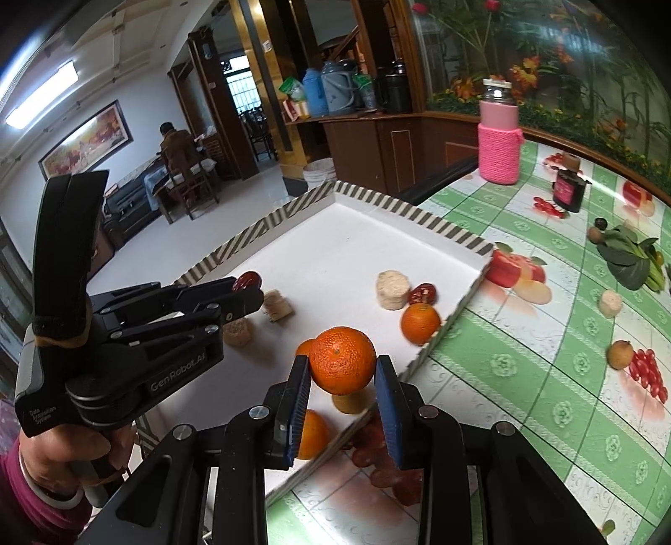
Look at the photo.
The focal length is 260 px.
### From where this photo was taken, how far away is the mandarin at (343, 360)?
approximately 11.0 cm

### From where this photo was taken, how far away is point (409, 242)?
approximately 27.0 cm

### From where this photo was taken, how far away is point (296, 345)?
approximately 21.2 cm

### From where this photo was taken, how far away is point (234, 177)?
approximately 323.7 cm

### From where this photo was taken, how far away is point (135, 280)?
approximately 204.7 cm

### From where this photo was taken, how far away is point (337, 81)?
approximately 106.0 cm

